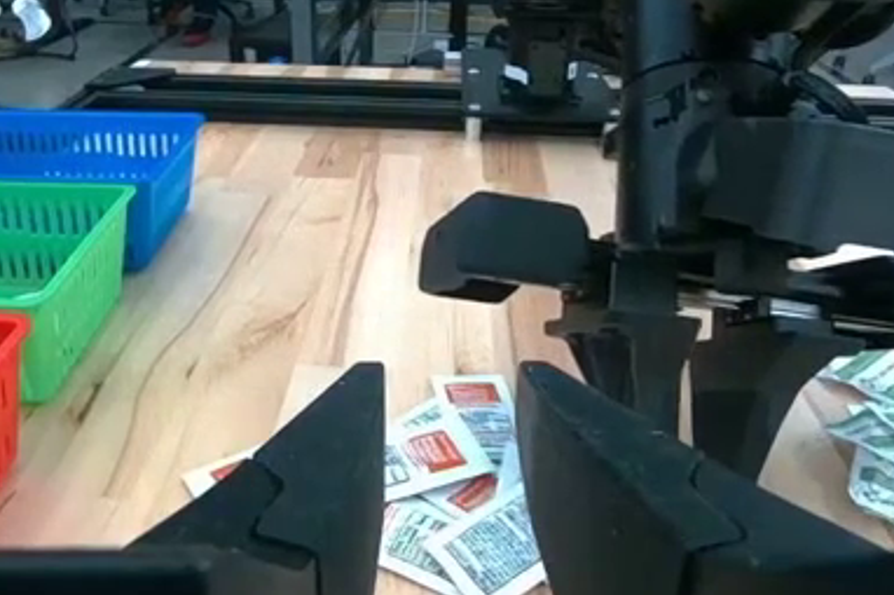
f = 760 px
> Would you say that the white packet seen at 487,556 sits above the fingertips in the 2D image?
No.
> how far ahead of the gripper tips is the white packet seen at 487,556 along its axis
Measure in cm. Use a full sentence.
Along where the gripper points, the separation between its tips and the white packet seen at 487,556 is 10.1 cm.
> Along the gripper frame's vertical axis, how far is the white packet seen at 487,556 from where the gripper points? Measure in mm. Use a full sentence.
In gripper coordinates, the vertical correction needed to align with the white packet seen at 487,556 is 115 mm down.
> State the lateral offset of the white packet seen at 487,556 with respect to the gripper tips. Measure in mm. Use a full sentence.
The arm's lateral step to align the jaws with the white packet seen at 487,556 is 22 mm right.
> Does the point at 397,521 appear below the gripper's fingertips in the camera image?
Yes.
